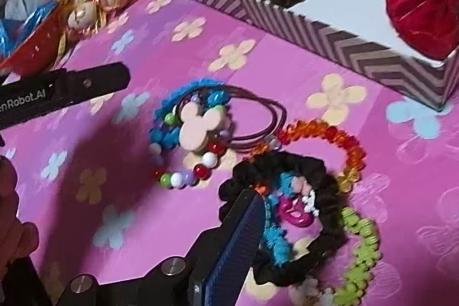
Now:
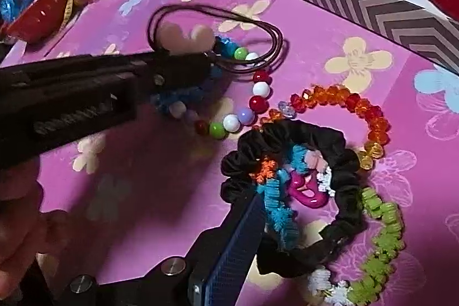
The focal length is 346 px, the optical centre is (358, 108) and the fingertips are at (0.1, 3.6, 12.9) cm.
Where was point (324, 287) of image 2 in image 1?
[313, 293]
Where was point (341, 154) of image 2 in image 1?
[322, 179]
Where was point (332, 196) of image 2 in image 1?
[317, 215]
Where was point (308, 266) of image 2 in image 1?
[298, 276]
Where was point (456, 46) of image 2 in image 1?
[421, 80]
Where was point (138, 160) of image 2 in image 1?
[140, 193]
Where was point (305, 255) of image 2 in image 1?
[295, 267]
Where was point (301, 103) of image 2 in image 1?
[286, 136]
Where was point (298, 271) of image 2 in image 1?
[290, 280]
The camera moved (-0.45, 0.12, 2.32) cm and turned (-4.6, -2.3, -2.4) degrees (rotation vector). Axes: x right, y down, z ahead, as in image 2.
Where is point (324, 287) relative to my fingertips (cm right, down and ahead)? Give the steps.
Same point in image 1: (313, 293)
Lens distortion: too large to triangulate
Estimated depth ≈ 12.4 cm
Right of the camera ≈ -1.4 cm
Down from the camera ≈ 7.1 cm
Offset = (right, down, depth) − fingertips = (-1.4, 7.1, 12.4) − (0.1, 3.6, 12.9) = (-1.5, 3.5, -0.5) cm
Between the fingers? no
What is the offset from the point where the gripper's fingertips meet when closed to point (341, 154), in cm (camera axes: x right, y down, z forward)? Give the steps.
Same point in image 1: (322, 179)
Lens distortion: small
Corrected for the turn = (322, 179) rotated by (4.6, 2.3, 2.4) degrees = (334, 149)
Parallax in x = 334 − 341 = -7 px, too small to triangulate
Estimated depth ≈ 14.0 cm
Right of the camera = (x − centre x) × depth / focal length = (341 − 358) × 14.0 / 346 = -0.7 cm
Down from the camera = (y − centre y) × depth / focal length = (154 − 108) × 14.0 / 346 = 1.9 cm
Offset = (right, down, depth) − fingertips = (-0.7, 1.9, 14.0) − (0.1, 3.6, 12.9) = (-0.8, -1.7, 1.1) cm
Between the fingers? maybe
